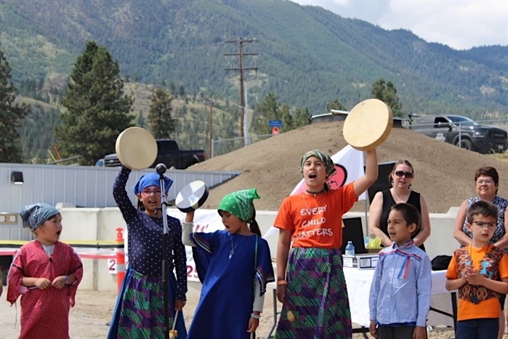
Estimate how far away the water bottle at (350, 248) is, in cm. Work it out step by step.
Edges: (350, 240), (350, 256)
Physical span ~ 15.2 cm
Span in the image = 256 - 240 = 16 px
Focal length ~ 800 px
Distance = focal length * physical span / span in the image = 800 * 15.2 / 16 = 760.0 cm
